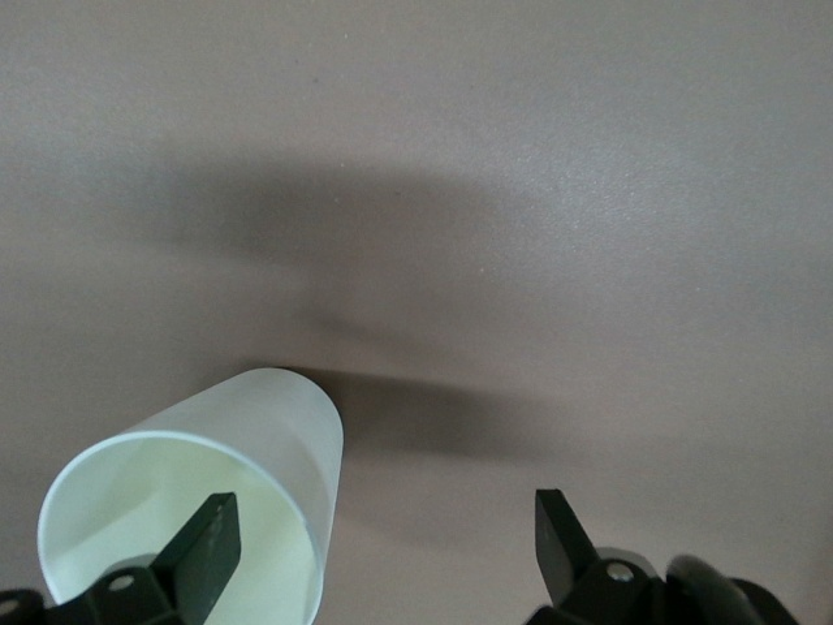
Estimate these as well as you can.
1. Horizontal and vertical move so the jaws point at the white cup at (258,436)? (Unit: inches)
To aim the arm at the white cup at (258,436), jog it 1.3 inches left and 1.2 inches up.
